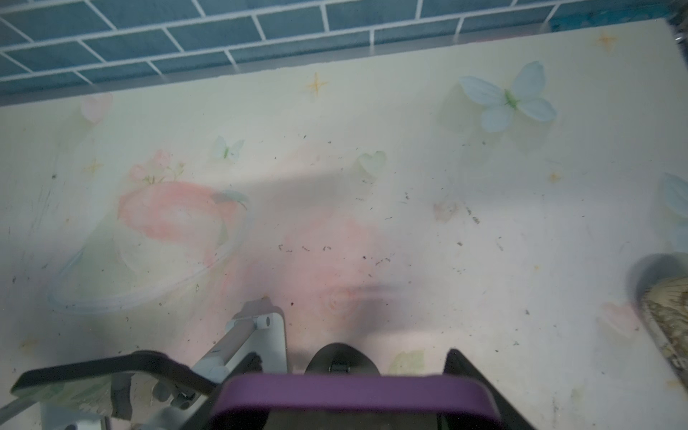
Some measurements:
> Tell me the distance from the camera to point column 429, row 188. [inches] Just the number.
11.4
> quick q: point column 73, row 133 farther from cam than point column 128, row 262? (Y/N)
Y
> does point column 470, row 50 sit closer to the lens than point column 536, row 181 does
(Y/N)
N
> Between point column 429, row 188 and point column 161, row 202, how far is it, in inches? Just the number.
13.5
> How far is point column 536, row 181 located from point column 128, row 262, in inches? Just the number.
19.8
